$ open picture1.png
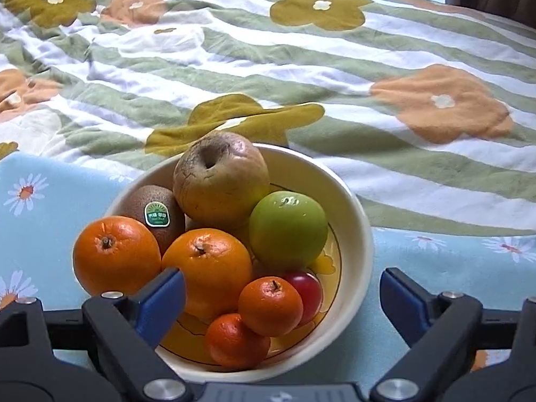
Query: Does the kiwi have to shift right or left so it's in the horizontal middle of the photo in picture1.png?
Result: right
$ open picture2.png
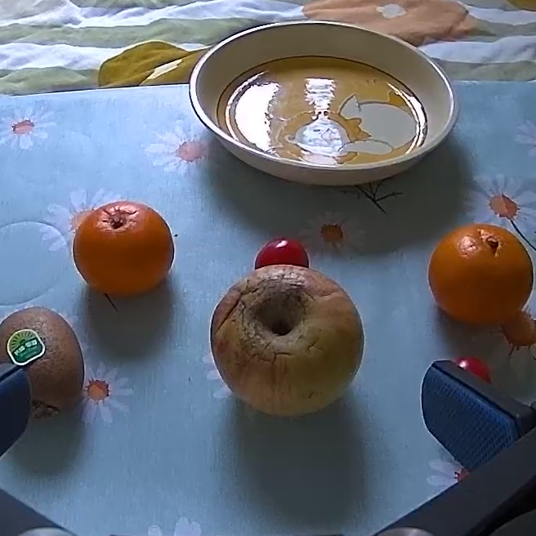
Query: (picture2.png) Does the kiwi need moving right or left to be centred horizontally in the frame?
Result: right
